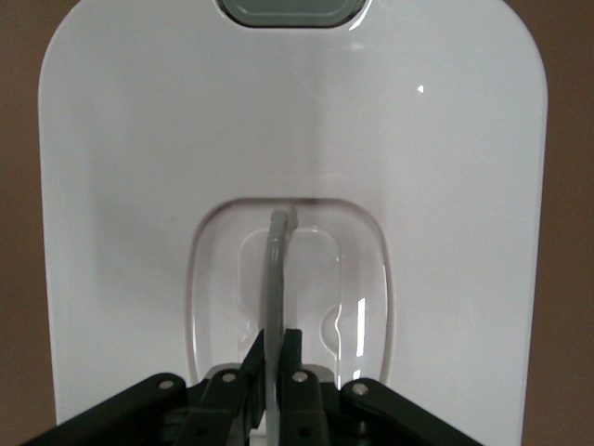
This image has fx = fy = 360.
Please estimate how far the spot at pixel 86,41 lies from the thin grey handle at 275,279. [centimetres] About 13.8cm.
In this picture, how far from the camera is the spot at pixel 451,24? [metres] About 0.157m.
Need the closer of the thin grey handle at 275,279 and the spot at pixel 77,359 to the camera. The thin grey handle at 275,279.
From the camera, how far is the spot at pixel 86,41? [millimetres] About 162mm.
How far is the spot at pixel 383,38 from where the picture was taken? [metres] About 0.158m.
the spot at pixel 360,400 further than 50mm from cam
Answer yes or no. Yes.
